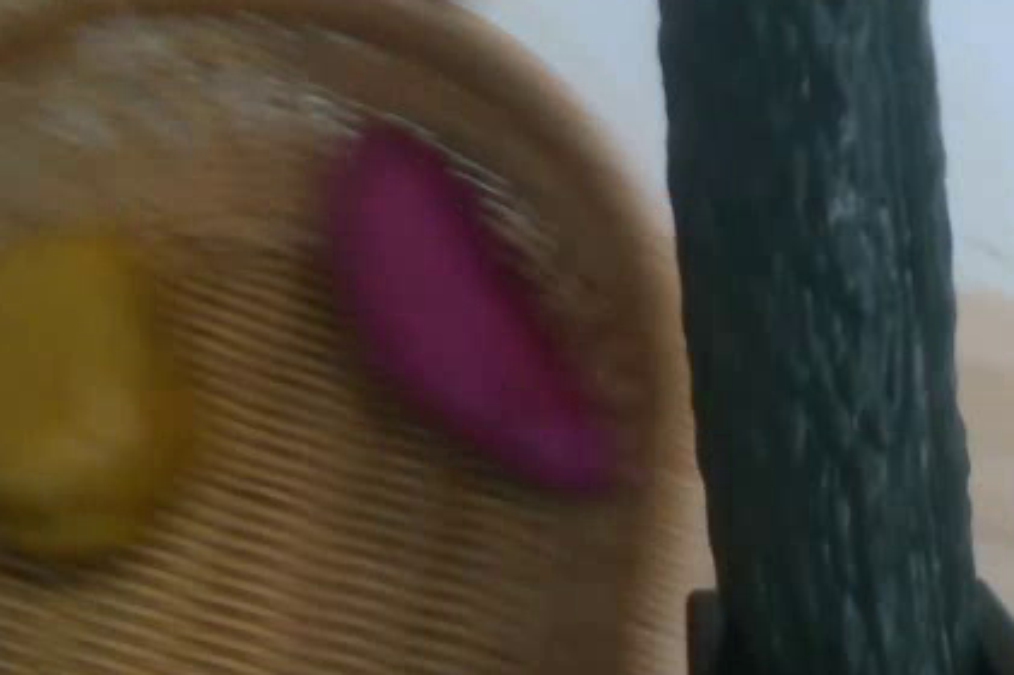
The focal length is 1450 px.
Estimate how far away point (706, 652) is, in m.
0.151
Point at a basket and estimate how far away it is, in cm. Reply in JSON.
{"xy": [239, 647], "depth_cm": 37.9}
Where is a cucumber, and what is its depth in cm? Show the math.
Position in the image: (817, 333)
Edges: (694, 380), (953, 353)
Size in pixels = sqrt((953 - 694)^2 + (380 - 353)^2) = 260 px
True size ≈ 2.6 cm
Depth = focal length * true size / size in pixels = 1450 * 2.6 / 260 = 14.5 cm
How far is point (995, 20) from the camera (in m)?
0.431
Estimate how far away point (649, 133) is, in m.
0.428
